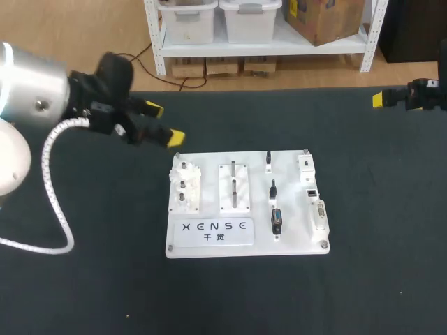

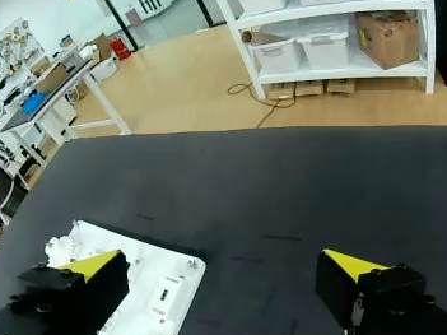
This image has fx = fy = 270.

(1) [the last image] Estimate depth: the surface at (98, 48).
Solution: 10.9 ft.
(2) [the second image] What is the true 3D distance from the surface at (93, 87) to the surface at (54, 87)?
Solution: 1.0 ft.
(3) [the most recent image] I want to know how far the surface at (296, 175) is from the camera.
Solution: 1.1 ft.
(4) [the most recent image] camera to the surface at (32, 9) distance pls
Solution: 8.8 ft.
